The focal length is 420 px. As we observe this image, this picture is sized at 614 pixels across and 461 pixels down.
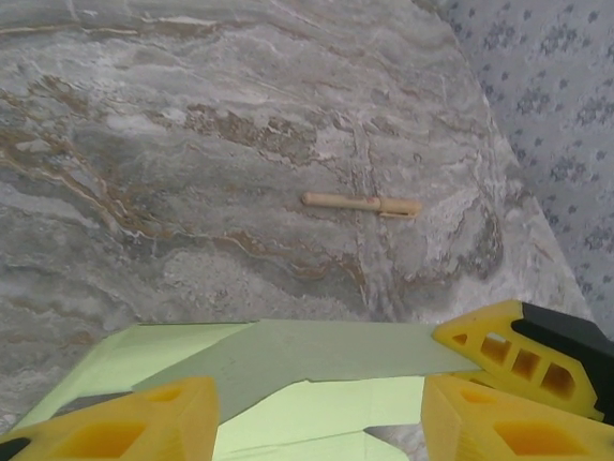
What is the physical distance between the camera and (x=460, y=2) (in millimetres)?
683

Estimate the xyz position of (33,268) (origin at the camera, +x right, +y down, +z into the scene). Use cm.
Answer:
(-14.6, 2.0, 22.4)

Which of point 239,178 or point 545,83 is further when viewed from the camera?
point 545,83

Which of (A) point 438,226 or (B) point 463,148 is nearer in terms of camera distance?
(A) point 438,226

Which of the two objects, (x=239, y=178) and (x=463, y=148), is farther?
(x=463, y=148)

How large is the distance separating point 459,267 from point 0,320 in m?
0.388

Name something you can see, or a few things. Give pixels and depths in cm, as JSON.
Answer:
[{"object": "tan stick", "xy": [359, 205], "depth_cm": 36.9}]

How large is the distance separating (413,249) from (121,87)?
282 millimetres

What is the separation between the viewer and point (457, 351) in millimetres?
170

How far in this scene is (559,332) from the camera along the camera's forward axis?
14.6 cm

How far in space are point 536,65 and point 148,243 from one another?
624 mm

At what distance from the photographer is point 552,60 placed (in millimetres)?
606

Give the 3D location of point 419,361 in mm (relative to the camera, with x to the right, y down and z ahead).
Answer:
(42, 49, 155)

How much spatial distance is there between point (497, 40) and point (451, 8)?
0.330 feet

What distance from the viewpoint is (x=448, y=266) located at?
42.9 centimetres

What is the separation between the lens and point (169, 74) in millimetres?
316

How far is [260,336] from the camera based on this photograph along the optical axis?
0.141 m

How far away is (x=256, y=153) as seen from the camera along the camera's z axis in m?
0.337
